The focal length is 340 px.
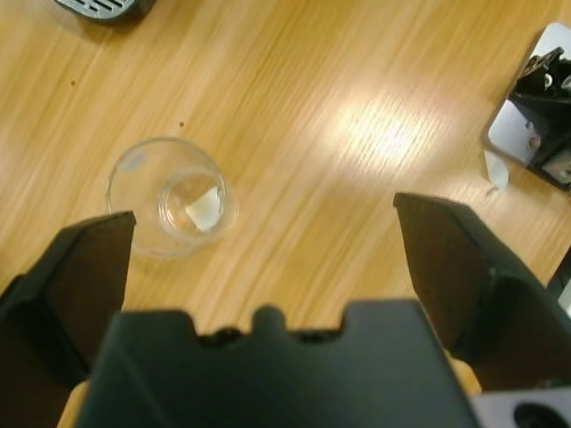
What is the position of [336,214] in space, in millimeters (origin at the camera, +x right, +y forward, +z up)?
(41, 281, 0)

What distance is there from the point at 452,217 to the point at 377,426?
6.6 cm

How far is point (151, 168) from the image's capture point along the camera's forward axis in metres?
0.278

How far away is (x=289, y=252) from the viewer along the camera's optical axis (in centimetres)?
28.0

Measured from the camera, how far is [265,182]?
28.0cm

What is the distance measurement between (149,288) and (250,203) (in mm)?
112

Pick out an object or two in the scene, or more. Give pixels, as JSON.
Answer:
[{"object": "glass", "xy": [170, 196]}]

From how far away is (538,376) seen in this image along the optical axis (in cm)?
6.7

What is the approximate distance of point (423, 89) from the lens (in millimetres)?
284

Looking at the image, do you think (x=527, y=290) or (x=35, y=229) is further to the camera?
(x=35, y=229)

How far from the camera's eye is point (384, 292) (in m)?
0.278

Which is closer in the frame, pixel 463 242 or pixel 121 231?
pixel 463 242

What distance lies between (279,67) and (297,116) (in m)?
0.042

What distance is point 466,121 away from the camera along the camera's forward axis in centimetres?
28.4

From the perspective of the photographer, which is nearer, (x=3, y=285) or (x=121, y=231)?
(x=121, y=231)

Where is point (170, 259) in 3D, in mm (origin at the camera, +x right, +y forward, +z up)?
(-96, 277, -38)

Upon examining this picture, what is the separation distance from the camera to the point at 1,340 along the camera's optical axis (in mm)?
61
